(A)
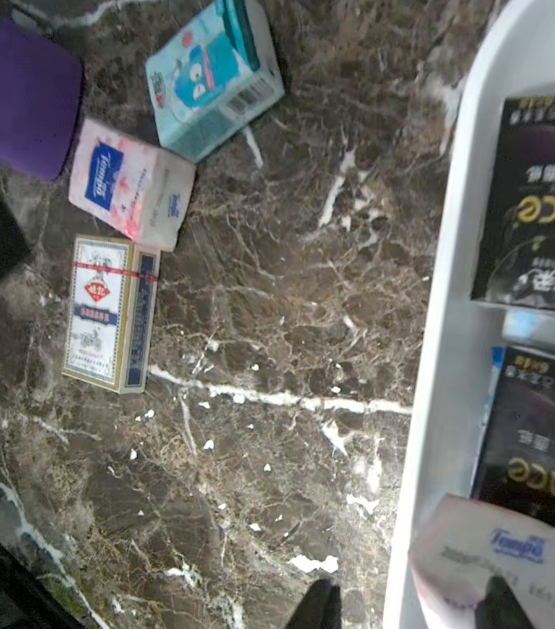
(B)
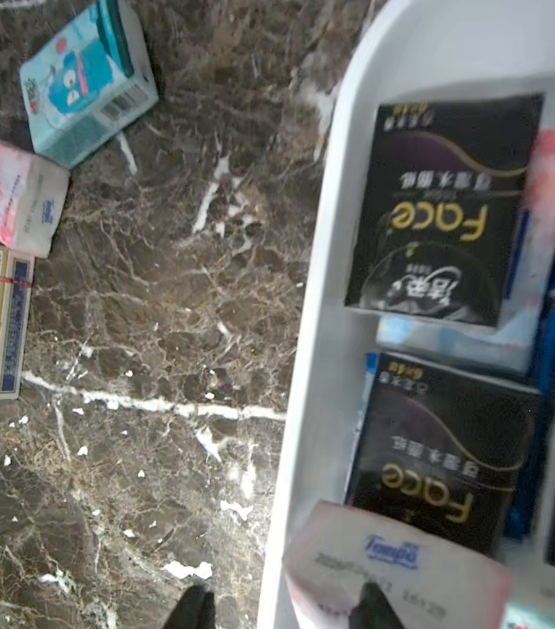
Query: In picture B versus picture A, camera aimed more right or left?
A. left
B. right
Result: B
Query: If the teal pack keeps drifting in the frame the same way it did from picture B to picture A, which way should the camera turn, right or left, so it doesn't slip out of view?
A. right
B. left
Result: A
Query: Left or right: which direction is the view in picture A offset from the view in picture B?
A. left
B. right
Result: A
